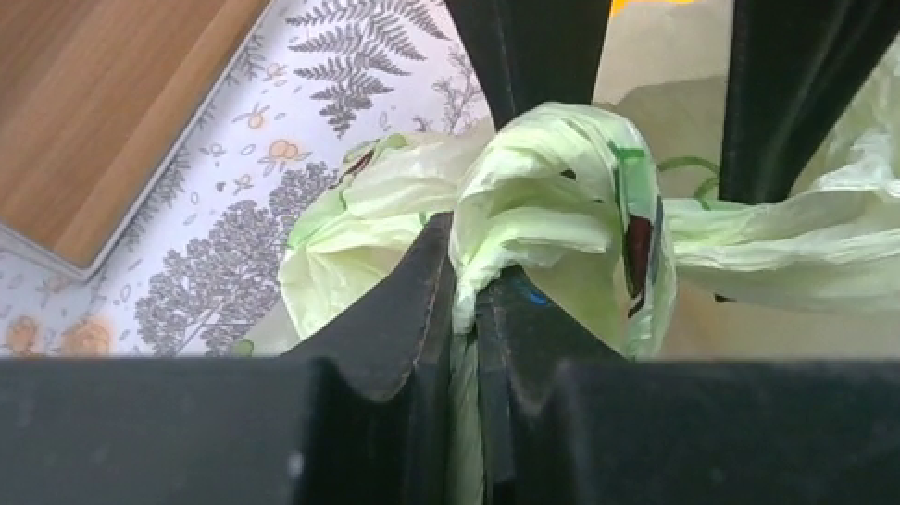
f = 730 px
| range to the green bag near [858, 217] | 0.138 meters |
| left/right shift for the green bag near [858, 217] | 0.075 meters right |
